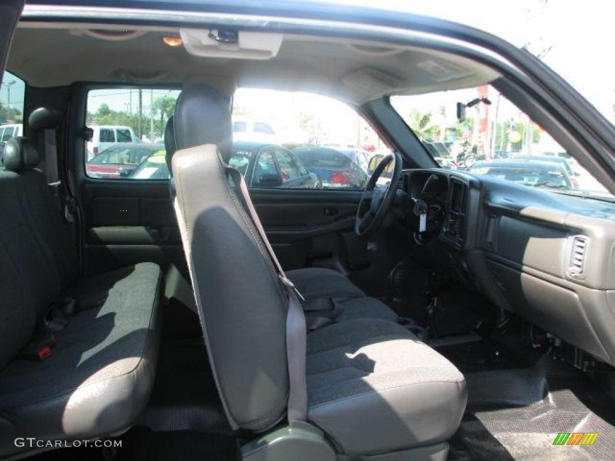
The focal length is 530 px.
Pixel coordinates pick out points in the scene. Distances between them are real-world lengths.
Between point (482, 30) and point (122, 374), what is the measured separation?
1445mm

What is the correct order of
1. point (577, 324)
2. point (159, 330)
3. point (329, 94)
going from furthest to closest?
point (329, 94)
point (159, 330)
point (577, 324)

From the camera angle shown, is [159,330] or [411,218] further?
[411,218]

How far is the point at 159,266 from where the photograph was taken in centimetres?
304

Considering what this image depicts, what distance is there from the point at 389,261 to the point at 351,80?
3.66 ft

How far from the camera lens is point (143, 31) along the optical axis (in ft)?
5.69

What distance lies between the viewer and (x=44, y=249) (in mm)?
2439

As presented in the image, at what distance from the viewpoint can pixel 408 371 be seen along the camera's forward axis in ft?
5.20

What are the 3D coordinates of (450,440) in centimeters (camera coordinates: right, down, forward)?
(56, 83, 207)

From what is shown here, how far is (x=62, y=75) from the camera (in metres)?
2.87

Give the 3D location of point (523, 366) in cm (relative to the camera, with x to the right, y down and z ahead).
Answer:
(102, 64, 249)

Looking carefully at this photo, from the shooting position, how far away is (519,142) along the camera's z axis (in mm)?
2678

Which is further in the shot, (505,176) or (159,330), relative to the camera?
(505,176)

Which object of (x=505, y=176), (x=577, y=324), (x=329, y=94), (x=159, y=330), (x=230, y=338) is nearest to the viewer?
(x=230, y=338)

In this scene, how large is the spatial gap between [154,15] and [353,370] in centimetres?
118

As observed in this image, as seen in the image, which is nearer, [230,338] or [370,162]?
[230,338]

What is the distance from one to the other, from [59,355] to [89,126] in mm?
1736

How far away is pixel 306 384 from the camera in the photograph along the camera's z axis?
1537 mm

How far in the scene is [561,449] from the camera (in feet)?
6.58

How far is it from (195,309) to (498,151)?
75.5 inches

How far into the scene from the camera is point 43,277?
2.33 metres

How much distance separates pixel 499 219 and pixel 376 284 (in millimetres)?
1248

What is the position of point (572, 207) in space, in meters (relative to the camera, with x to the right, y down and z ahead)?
(0.95, -0.08, 1.88)
